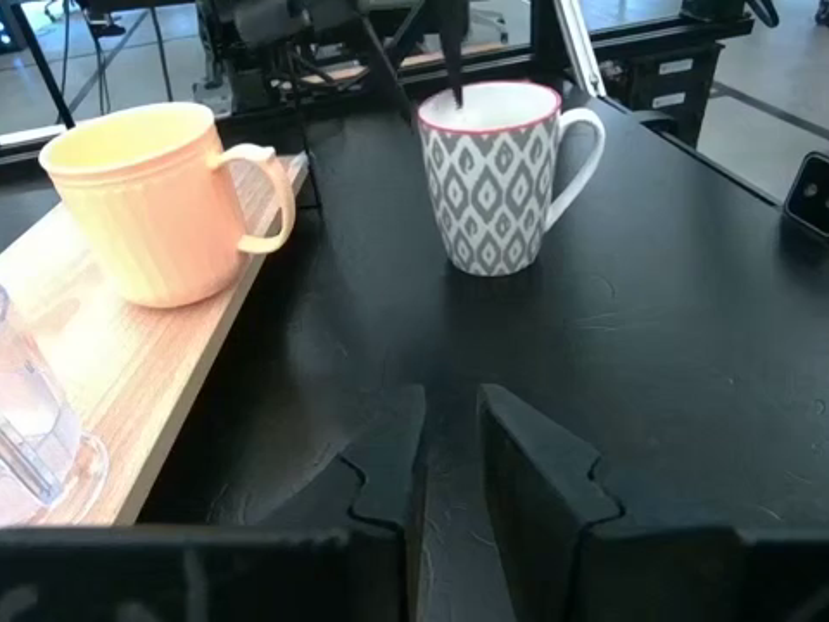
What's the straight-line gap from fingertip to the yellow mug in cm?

about 21.4 centimetres

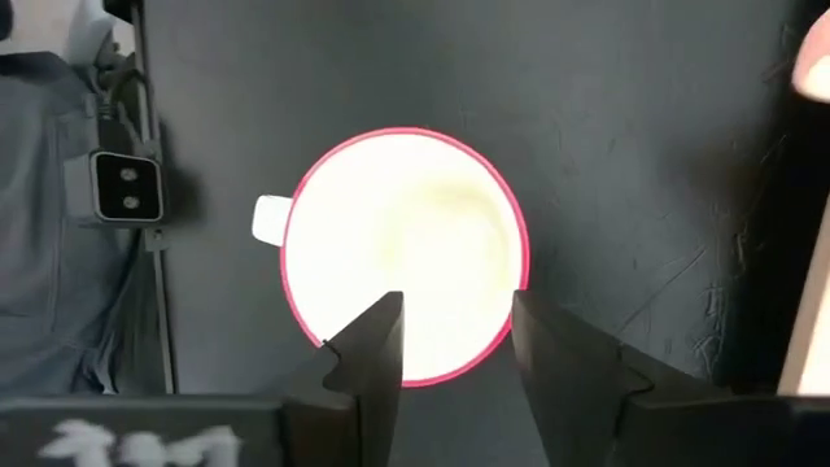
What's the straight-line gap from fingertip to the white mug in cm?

about 4.1 centimetres

